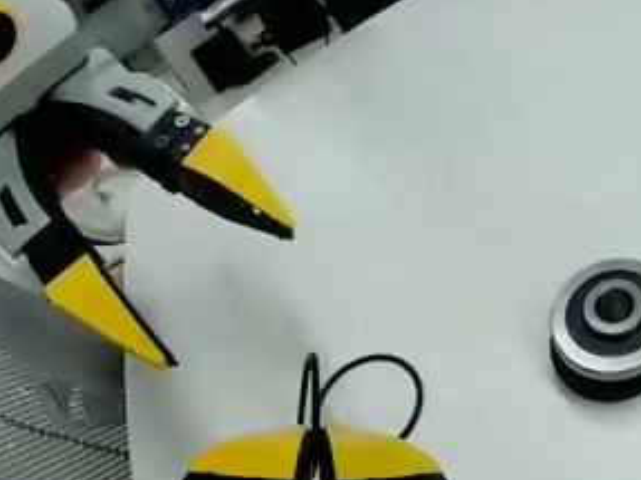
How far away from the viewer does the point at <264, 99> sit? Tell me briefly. Relative to the camera, the point at <264, 99> sits at a depth of 0.50 metres.
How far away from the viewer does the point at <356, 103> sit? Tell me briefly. Relative to the camera, the point at <356, 103> sits at a depth of 0.37 metres.
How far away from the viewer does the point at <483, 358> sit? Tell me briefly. Relative to the camera, the point at <483, 358> sits at a depth of 0.15 metres.
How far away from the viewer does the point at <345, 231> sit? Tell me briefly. Relative to the camera, the point at <345, 231> sits at a depth of 0.25 metres.
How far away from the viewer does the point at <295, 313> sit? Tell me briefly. Relative to the camera, the point at <295, 313> sits at a depth of 0.22 metres.
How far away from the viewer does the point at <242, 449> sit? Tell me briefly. Relative to the camera, the point at <242, 449> sits at a depth of 0.09 metres.
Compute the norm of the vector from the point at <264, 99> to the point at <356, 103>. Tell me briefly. The point at <264, 99> and the point at <356, 103> sit about 0.16 metres from each other.
